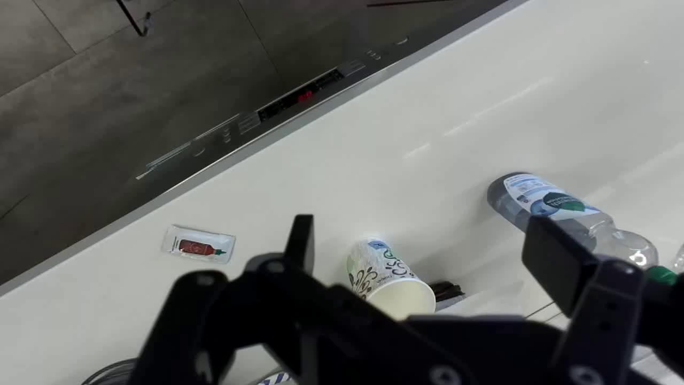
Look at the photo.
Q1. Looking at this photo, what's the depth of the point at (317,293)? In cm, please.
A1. 9.8 centimeters

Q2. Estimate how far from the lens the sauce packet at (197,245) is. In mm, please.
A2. 440 millimeters

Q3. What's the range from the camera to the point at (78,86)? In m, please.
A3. 1.032 meters

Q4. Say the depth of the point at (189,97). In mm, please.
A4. 1102 millimeters

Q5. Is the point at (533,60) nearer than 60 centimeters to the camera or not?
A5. yes

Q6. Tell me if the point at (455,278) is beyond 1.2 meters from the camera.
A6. no

